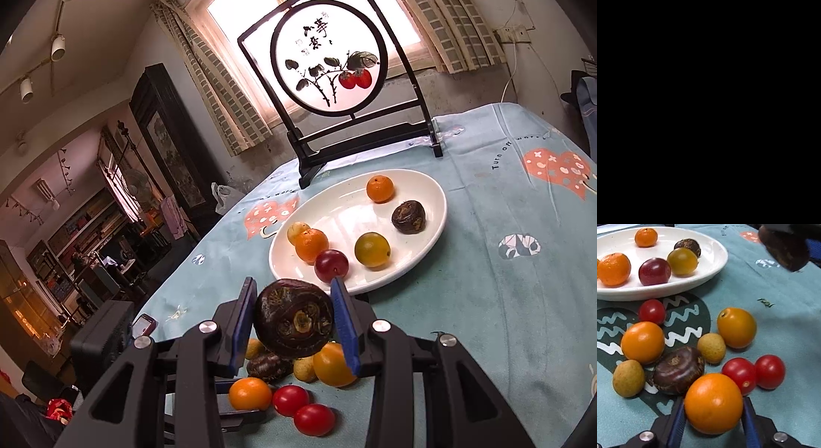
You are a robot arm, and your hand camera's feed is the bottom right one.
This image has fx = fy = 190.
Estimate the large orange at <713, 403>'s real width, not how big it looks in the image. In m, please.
0.036 meters.
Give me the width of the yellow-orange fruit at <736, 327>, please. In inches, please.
1.4 inches.
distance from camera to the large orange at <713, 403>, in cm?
10.3 centimeters.
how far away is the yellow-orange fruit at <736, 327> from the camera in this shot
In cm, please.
16.0 centimeters.
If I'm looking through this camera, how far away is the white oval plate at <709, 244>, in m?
0.290 meters.
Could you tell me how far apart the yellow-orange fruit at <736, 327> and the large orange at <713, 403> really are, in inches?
3.1 inches.
